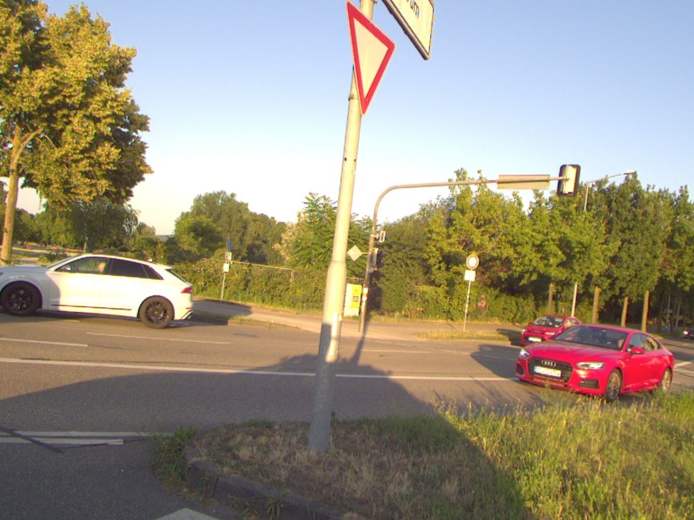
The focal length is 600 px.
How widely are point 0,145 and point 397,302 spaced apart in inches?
767

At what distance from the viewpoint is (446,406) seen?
8.67 meters

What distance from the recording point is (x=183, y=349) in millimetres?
11927

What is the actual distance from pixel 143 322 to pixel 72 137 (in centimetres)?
640

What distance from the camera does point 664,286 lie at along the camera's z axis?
6106 cm

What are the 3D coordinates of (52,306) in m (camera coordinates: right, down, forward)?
(-6.84, 1.06, 14.10)

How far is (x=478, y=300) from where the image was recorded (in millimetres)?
38243

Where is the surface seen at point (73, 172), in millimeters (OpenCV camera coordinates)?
(-8934, -2741, 20021)

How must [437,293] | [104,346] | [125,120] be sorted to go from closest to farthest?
[104,346]
[125,120]
[437,293]

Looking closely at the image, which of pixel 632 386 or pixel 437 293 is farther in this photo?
pixel 437 293

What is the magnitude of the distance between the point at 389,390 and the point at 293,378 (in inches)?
61.1

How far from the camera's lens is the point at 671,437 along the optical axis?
22.6ft

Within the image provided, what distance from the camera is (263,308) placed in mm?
26176

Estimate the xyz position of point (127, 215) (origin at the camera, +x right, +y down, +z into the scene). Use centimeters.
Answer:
(-1787, -348, 4964)

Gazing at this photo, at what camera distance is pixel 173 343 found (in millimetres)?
12808

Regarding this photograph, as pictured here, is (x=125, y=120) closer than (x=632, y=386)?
No

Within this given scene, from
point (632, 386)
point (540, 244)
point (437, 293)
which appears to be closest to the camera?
point (632, 386)

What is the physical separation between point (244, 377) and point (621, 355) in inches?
280

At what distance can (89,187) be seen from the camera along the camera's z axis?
2001cm

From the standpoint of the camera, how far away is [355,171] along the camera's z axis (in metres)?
4.84

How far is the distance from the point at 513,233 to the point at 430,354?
55.5ft

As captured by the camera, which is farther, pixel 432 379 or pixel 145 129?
pixel 145 129

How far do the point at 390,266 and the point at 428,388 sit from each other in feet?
73.4
